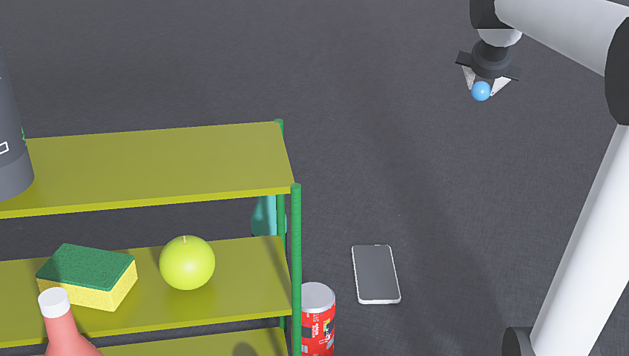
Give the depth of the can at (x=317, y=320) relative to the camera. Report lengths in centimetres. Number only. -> 97.2
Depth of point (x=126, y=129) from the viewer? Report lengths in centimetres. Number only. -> 166.0
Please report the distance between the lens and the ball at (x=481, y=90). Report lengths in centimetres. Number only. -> 115.8
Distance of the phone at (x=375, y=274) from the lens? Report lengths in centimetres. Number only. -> 120.0
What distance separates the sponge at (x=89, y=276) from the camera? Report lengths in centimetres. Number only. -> 84.4
